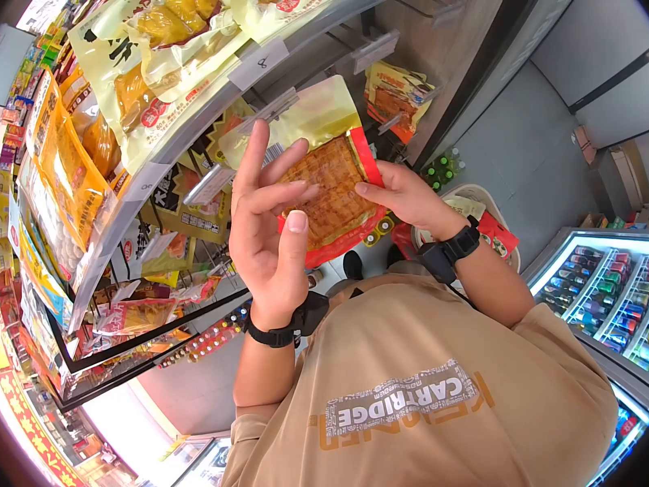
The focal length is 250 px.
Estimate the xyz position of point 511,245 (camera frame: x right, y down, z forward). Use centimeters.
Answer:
(62.4, 2.4, 66.1)

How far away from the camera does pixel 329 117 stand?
11.26 inches

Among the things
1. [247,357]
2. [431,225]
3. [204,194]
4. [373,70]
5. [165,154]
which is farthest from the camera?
[373,70]

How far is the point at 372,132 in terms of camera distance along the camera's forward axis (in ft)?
3.533

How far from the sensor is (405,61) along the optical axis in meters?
0.515

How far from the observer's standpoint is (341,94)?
269 millimetres

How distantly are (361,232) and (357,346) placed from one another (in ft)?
0.604

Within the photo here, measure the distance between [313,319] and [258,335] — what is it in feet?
0.249

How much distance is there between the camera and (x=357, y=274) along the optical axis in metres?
1.410

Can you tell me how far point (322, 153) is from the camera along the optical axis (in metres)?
0.317

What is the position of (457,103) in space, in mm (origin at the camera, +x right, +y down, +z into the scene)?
(320, -326, 460)

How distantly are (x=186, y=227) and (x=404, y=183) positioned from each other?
1.321 ft

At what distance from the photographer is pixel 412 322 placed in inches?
11.46

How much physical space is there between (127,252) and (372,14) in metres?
0.789

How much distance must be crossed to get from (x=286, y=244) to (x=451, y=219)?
0.245 meters

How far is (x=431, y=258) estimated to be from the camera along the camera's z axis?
0.331 m

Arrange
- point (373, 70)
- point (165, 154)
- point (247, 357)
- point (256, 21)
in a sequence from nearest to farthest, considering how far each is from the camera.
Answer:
1. point (256, 21)
2. point (165, 154)
3. point (247, 357)
4. point (373, 70)

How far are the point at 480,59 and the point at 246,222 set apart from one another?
1.553 ft

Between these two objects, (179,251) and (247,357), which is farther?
(179,251)

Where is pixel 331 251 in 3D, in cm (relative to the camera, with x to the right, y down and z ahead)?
(1.1, 1.3, 40.5)

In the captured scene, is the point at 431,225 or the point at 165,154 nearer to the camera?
the point at 165,154

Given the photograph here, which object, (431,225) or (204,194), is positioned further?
(431,225)

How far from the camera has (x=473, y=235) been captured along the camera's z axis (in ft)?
1.035
